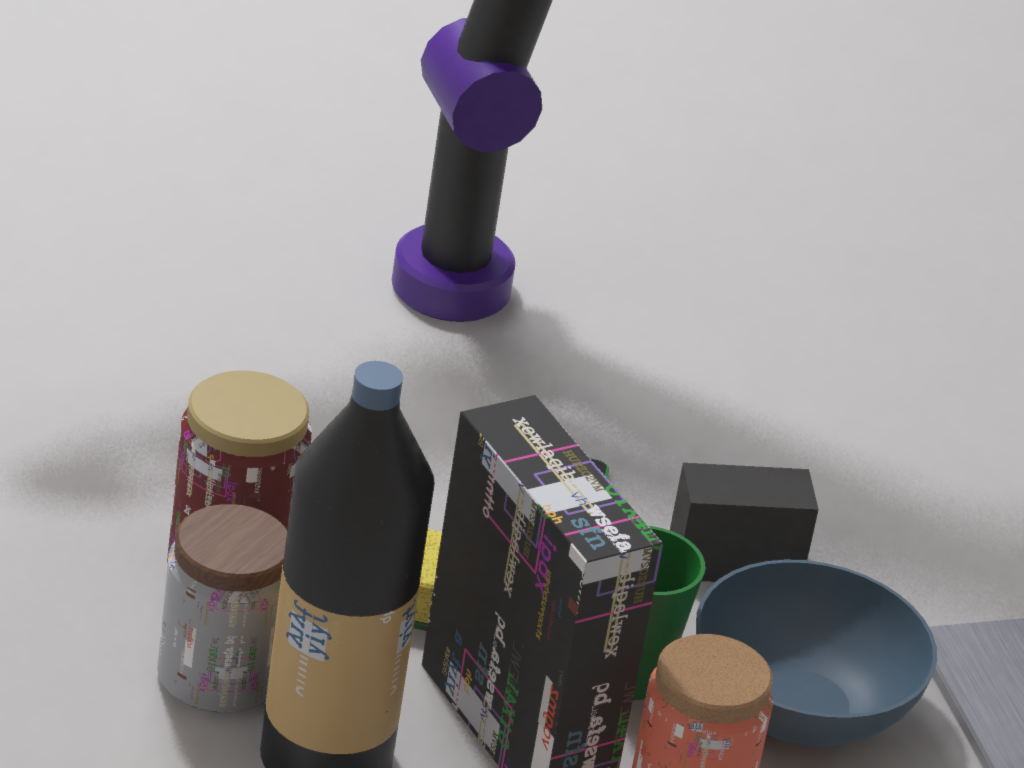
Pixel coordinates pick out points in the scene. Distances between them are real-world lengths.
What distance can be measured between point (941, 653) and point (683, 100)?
0.735 meters

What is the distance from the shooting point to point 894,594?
8.929 feet

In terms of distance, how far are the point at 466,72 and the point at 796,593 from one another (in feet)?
1.543

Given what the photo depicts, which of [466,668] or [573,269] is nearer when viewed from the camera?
[466,668]

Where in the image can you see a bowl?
(825, 647)

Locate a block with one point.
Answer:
[744, 514]

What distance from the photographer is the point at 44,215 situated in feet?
10.067

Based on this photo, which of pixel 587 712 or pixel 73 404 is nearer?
pixel 587 712

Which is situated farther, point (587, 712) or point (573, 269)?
point (573, 269)

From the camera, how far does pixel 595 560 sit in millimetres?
2455

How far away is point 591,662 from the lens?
98.84 inches

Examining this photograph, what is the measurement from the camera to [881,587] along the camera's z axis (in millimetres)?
2728

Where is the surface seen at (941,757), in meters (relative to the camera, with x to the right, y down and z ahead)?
(0.292, 0.254, 2.683)

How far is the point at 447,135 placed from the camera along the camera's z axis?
2.956 m

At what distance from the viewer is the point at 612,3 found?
11.314ft

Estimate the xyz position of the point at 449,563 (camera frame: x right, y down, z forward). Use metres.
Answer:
(-0.041, 0.119, 2.620)

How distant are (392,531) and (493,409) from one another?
0.158m

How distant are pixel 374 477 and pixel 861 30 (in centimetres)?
116.9

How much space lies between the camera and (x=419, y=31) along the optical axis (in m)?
3.367
